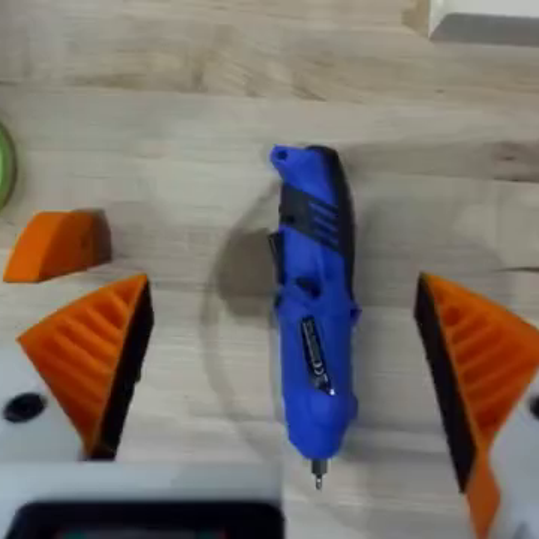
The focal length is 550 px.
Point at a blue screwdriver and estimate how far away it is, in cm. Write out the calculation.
Pixel: (315, 238)
Edges: (307, 147), (324, 474)
Size in the image = sqrt((324 - 307)^2 + (474 - 147)^2) = 327 px
Real size ≈ 21.5 cm
Depth = focal length * real size / size in the image = 550 * 21.5 / 327 = 36.2 cm
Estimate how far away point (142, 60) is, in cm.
37.2
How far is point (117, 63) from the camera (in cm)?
37.3
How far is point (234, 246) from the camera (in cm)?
38.0
